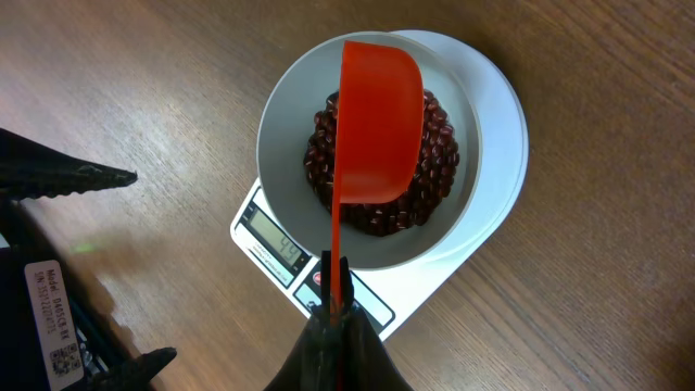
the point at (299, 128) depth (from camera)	22.3 cm
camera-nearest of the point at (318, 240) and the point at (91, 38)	The point at (318, 240)
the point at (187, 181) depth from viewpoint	33.5 cm
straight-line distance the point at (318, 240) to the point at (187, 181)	19.1 cm
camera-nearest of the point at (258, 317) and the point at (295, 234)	The point at (295, 234)
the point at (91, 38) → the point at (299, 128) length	30.4 cm
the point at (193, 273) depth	34.1 cm
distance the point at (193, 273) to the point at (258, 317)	8.1 cm
